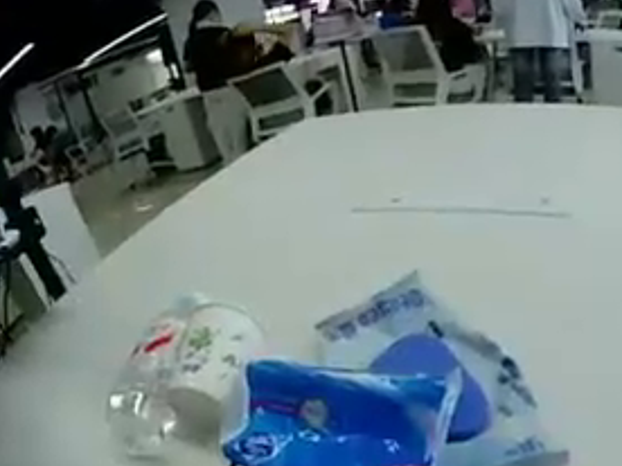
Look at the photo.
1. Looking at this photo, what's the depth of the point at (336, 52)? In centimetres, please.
Roughly 370.3 cm from the viewpoint.
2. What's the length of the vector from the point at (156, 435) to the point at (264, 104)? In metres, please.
Just about 2.982 m.
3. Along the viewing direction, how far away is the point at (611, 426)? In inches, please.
9.5 in, roughly.
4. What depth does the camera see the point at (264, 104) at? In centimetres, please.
The point at (264, 104) sits about 313.5 cm away.
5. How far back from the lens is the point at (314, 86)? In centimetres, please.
About 315.6 cm.
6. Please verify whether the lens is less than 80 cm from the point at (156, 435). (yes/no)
Yes
